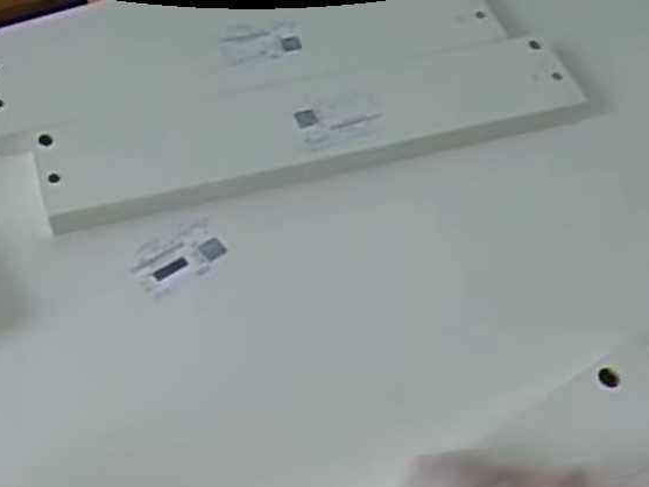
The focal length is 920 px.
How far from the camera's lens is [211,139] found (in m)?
0.574

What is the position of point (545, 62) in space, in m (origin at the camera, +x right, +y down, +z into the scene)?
(0.148, -0.121, 0.624)

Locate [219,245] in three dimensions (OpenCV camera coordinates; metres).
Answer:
(-0.061, 0.001, 0.540)

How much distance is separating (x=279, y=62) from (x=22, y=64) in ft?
0.547

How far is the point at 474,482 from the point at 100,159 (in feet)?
0.965

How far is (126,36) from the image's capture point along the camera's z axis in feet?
2.029

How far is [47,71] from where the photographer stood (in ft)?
1.946

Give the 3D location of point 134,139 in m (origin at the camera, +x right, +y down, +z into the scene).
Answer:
(-0.117, -0.064, 0.568)

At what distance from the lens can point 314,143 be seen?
1.878ft

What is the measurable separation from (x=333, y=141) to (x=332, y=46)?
80 mm

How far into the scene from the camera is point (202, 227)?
54.5 cm

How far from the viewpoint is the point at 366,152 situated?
566mm

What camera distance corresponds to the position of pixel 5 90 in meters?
0.582

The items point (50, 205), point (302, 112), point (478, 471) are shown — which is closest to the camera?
point (478, 471)

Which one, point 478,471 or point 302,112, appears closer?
point 478,471

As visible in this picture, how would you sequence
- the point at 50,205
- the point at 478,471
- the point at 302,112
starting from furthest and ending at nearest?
the point at 302,112, the point at 50,205, the point at 478,471

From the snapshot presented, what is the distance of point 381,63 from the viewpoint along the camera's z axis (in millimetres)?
602

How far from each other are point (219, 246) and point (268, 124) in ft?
0.299

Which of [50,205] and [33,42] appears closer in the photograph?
[50,205]

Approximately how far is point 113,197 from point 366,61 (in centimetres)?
18.8

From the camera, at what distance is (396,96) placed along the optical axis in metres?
0.587

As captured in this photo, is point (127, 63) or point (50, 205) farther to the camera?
point (127, 63)

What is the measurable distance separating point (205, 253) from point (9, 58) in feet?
0.641
